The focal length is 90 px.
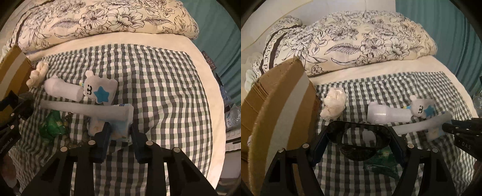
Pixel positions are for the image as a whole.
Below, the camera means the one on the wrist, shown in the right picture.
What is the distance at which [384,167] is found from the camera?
13.0 cm

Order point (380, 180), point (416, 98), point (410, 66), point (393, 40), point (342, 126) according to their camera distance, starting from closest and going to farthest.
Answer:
point (342, 126) → point (380, 180) → point (416, 98) → point (393, 40) → point (410, 66)

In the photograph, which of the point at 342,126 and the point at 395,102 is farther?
the point at 395,102

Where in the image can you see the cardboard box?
(275, 108)

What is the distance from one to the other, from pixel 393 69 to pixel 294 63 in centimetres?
32.7

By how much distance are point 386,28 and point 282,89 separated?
488 mm

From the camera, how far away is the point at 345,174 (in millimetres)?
140

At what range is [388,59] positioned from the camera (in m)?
0.35

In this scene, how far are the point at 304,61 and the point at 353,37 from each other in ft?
0.69

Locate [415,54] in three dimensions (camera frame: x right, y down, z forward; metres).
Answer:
(0.286, -0.242, 0.344)

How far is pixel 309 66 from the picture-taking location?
30.6cm

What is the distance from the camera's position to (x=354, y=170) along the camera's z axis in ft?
0.48

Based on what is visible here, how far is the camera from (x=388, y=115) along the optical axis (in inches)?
7.08

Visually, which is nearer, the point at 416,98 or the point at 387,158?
the point at 387,158

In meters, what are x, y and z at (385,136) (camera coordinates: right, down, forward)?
(0.032, 0.038, 0.099)

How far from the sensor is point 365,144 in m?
0.18

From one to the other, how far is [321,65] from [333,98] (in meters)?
0.18

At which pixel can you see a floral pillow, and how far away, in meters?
(361,40), 0.299 meters

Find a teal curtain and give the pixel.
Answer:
[444,30]

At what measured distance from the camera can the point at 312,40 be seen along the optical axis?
0.904ft
